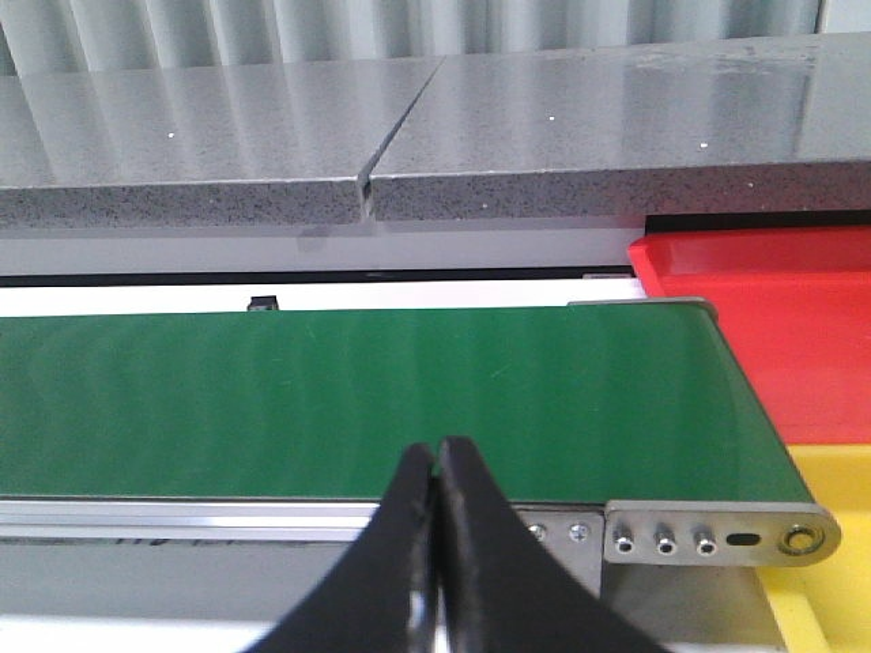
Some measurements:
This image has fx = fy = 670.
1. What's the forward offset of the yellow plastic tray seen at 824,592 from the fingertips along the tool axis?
13.1 cm
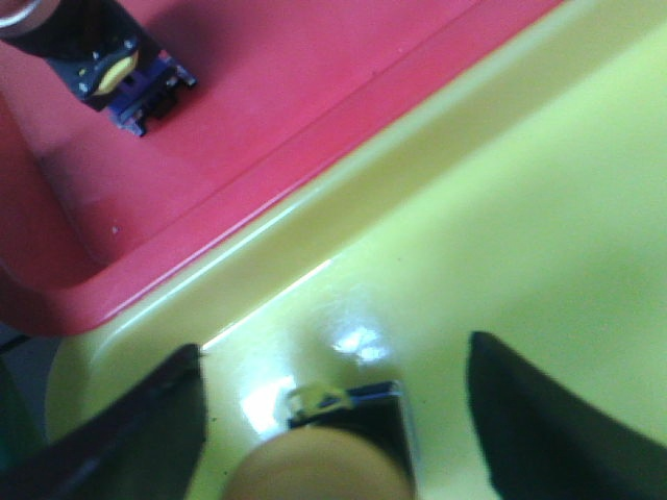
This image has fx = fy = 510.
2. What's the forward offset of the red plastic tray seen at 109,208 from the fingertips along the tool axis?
8.2 cm
